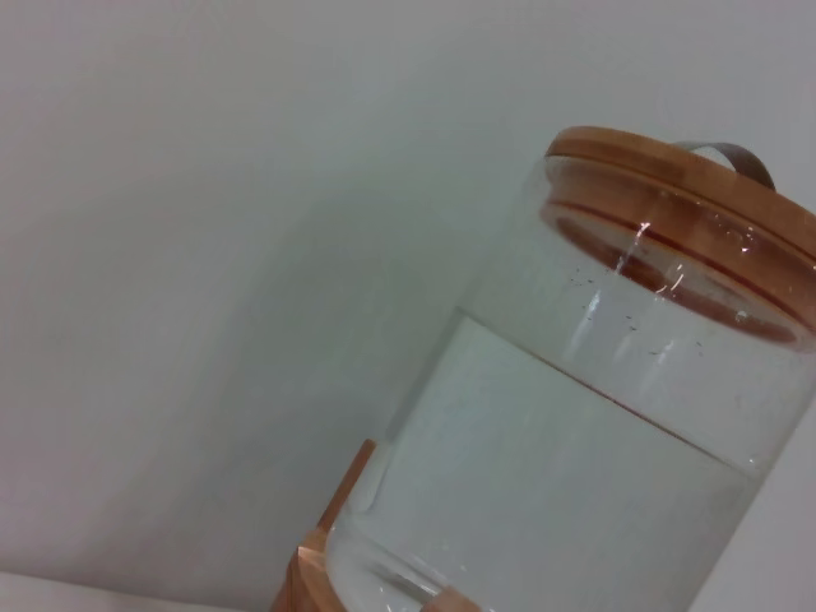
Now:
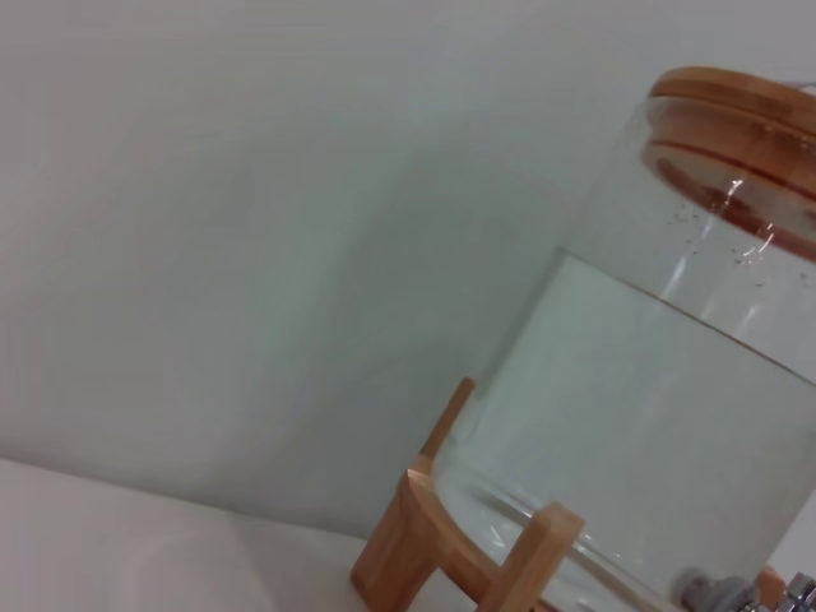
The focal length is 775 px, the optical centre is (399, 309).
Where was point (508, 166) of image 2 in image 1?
[412, 218]
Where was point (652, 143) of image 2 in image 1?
[550, 202]
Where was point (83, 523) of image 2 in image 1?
out of view
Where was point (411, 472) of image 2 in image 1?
[302, 550]
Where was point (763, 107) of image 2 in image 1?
[657, 170]
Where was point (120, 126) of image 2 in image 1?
out of view
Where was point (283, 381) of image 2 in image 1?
[171, 445]
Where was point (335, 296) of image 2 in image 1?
[230, 352]
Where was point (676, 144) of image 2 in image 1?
[573, 204]
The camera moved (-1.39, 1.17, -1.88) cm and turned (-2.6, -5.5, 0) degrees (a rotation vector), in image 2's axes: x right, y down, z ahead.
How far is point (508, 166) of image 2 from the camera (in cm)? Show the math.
In image 1: (412, 218)
Lens distortion: small
Without the rotation = (412, 218) rotated by (2.6, 5.5, 0) degrees = (487, 181)
Disparity in x = 487 − 508 = -21 px
Pixels from centre = 487 − 399 = 88 px
Depth = (focal length × move right − pixels from centre × move ahead) ÷ disparity = (775 × (-1.39) − 88 × (-1.88)) ÷ (-21) = (-1077.25 − (-165.44)) ÷ (-21) = -911.81 ÷ (-21) = 43.4 cm
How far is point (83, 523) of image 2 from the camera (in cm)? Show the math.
In image 1: out of view, so can't triangulate
Depth ≈ 36.6 cm
